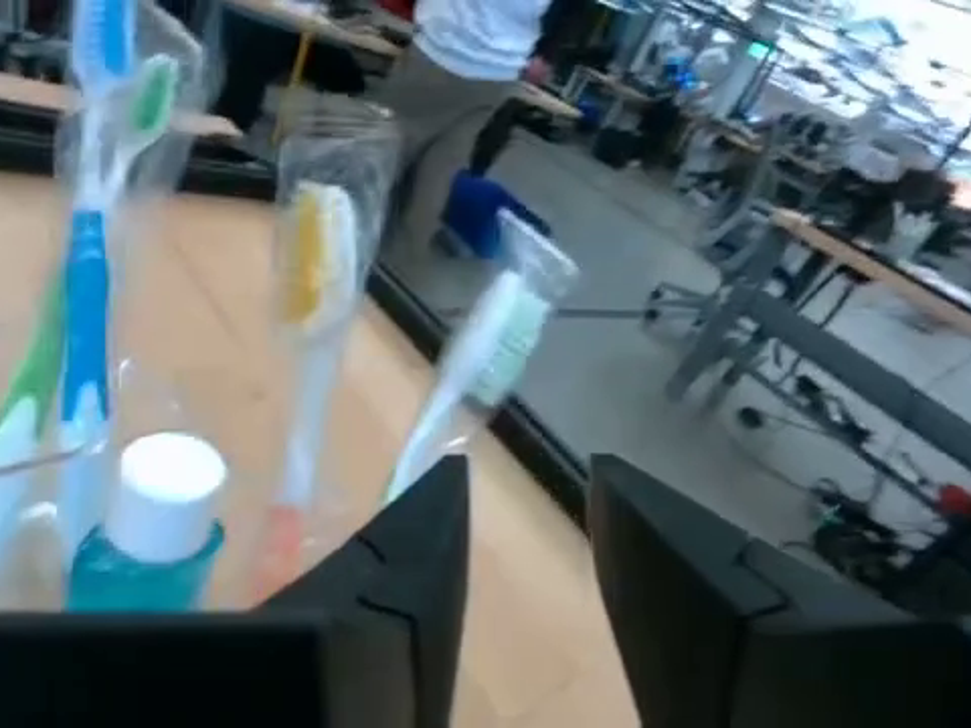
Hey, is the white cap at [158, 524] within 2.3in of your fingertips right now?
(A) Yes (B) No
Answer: B
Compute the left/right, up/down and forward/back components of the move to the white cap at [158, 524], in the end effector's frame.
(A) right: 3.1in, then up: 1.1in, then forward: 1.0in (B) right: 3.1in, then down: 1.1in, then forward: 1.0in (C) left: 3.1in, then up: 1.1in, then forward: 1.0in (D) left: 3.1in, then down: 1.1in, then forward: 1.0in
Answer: D
